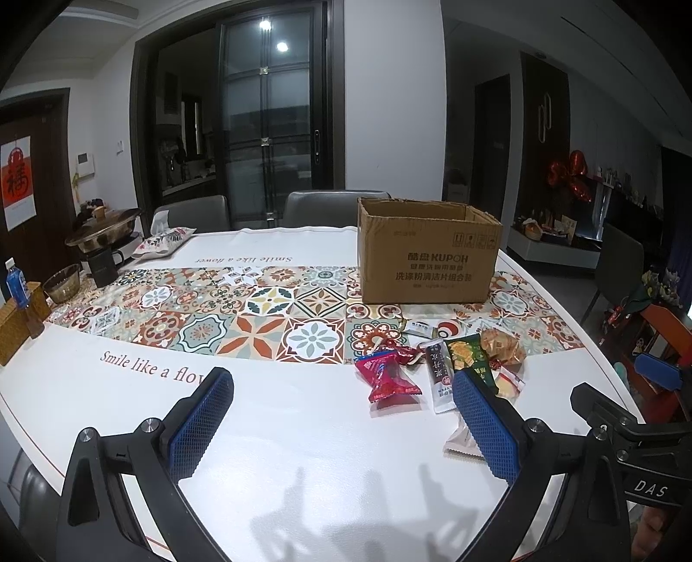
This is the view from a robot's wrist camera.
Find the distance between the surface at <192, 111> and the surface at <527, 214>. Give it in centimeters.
roughly 441.3cm
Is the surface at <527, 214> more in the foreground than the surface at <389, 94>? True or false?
false
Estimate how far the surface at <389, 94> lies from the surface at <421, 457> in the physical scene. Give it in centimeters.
Around 161.7cm, point to point.
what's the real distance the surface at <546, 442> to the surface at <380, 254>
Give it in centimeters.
It comes to 35.9cm.
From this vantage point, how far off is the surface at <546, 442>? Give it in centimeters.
The depth is 5.2cm.
